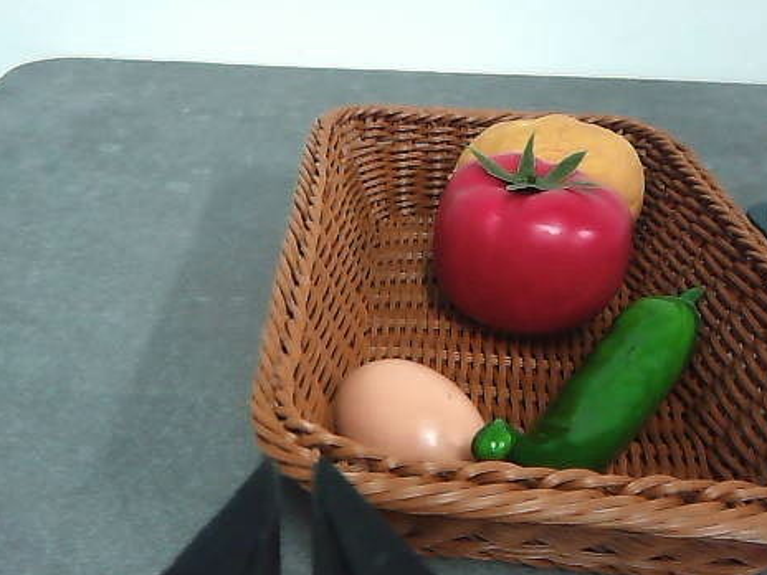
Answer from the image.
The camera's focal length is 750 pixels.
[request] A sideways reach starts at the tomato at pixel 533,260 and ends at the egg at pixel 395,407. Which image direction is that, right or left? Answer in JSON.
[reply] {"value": "left"}
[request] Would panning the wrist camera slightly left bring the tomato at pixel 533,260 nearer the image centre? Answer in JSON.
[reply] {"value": "no"}
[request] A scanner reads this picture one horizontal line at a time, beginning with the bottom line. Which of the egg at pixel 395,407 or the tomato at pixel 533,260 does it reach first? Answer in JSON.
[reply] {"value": "the egg"}
